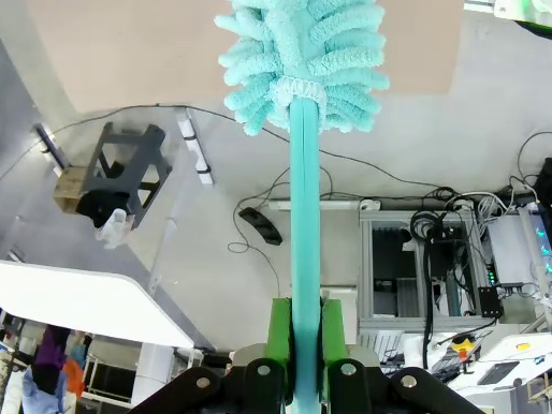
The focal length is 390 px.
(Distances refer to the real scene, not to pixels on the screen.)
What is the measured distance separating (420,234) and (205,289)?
6.228ft

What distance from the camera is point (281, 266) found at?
2609mm

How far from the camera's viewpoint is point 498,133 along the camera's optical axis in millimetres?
1510

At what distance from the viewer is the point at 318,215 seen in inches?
5.02

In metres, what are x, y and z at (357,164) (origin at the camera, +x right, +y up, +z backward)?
(0.377, 0.199, -1.785)

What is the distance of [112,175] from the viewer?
1864 mm

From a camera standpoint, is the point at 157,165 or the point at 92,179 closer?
the point at 92,179

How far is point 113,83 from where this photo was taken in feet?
1.81

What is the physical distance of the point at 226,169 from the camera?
1940 mm

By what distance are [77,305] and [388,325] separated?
125.8 centimetres

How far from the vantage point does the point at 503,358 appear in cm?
150.8

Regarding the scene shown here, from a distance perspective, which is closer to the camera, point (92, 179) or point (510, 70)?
point (510, 70)

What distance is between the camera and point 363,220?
1894 millimetres

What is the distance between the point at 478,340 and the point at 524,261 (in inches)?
19.53

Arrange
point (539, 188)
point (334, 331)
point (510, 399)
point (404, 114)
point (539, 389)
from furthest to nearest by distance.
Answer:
point (510, 399), point (539, 389), point (539, 188), point (404, 114), point (334, 331)

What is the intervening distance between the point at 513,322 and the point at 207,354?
3862mm

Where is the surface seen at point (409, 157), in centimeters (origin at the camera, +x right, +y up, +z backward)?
(60.8, 23.0, -169.6)

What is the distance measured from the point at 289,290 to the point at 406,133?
5.430 ft

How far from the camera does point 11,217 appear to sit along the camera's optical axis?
2.65 m

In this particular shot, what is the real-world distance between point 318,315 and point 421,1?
0.43 m

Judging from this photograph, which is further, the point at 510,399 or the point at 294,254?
the point at 510,399

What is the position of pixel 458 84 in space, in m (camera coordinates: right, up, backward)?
(0.706, 0.486, -1.359)

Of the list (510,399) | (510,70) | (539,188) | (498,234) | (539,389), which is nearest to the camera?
(510,70)
